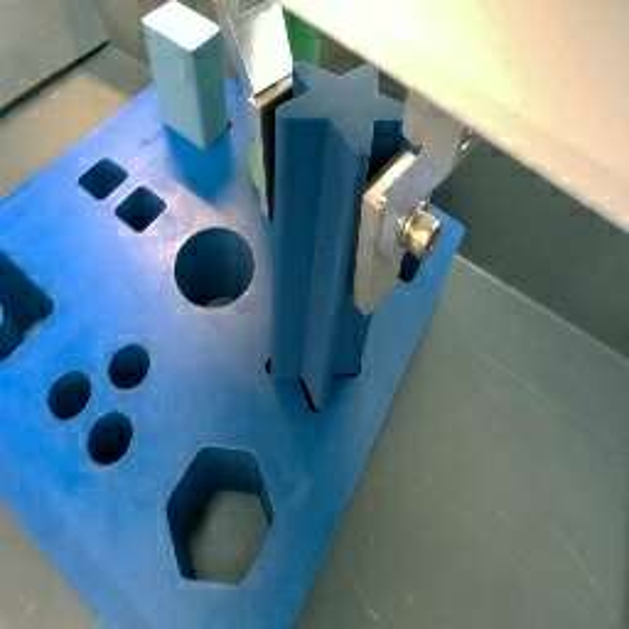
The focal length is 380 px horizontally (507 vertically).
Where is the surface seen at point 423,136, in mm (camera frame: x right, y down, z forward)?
(28, -32, 92)

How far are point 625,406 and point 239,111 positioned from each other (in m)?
0.299

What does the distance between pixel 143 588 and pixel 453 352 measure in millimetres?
205

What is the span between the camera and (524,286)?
28.0cm

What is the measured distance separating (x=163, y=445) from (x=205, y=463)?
0.020 m

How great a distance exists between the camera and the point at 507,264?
280mm

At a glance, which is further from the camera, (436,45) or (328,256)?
(328,256)

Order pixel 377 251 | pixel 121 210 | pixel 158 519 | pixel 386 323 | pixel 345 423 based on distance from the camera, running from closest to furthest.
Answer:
pixel 377 251 < pixel 158 519 < pixel 345 423 < pixel 386 323 < pixel 121 210

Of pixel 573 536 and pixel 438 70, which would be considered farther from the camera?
pixel 573 536

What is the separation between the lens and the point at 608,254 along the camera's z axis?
24.7 centimetres

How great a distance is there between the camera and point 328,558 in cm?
19.7

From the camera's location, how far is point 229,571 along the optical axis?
189 mm

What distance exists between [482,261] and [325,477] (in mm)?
194

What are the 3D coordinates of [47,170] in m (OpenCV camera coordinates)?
(-0.158, -0.066, 0.231)

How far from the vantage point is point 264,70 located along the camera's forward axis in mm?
126

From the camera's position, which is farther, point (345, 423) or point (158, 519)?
point (345, 423)

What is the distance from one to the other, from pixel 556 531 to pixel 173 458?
206mm

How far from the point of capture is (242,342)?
19.0 cm

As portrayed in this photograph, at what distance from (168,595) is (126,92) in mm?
336

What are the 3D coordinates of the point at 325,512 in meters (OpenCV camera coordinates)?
(0.008, 0.062, 0.159)

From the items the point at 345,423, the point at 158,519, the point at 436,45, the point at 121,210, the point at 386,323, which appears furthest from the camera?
the point at 121,210

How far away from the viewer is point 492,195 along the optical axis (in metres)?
0.268

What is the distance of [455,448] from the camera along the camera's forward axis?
0.228m
